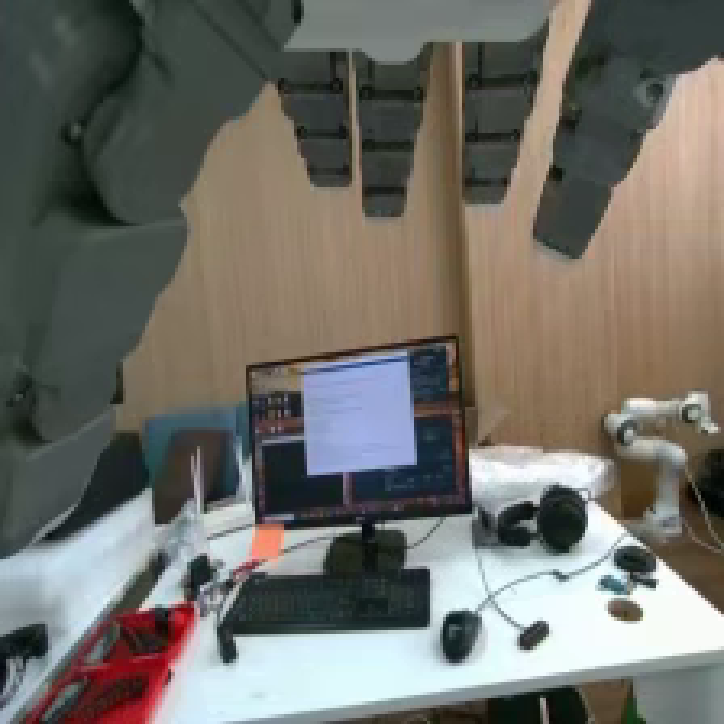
Input: how long is the black-framed monitor actually, not in the image
(Unit: millimeters)
Output: 530 mm
Input: Distance of the black-framed monitor from the lens, in millimeters?
Output: 1088 mm
